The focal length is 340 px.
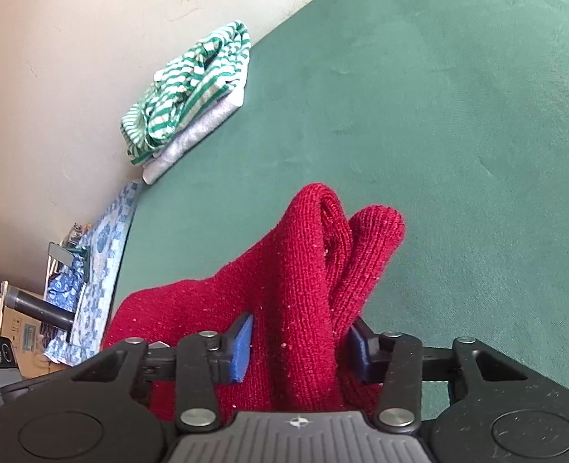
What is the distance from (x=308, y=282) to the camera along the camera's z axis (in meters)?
0.111

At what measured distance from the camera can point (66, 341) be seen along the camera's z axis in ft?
2.472

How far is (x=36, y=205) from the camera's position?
82.2 cm

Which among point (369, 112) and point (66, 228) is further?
point (66, 228)

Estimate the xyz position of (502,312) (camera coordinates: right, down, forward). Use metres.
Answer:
(0.116, 0.042, 0.150)

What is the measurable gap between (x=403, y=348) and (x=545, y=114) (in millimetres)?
194

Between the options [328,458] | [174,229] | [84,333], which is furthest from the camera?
[84,333]

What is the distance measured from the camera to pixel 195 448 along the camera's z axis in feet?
0.160

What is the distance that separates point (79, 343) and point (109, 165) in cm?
42.7

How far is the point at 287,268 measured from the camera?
4.55 inches

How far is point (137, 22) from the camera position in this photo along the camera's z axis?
424 mm

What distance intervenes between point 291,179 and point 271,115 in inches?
4.84

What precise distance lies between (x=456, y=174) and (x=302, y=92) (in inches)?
9.03

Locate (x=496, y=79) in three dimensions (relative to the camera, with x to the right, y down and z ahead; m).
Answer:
(0.158, -0.117, 0.201)

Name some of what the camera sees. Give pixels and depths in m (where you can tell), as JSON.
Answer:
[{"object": "patterned cloth", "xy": [107, 250]}, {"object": "red garment", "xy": [310, 285], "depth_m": 0.111}]

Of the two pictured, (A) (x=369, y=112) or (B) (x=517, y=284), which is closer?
(B) (x=517, y=284)

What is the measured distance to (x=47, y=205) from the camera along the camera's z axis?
0.829 m

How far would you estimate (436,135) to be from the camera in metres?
0.224
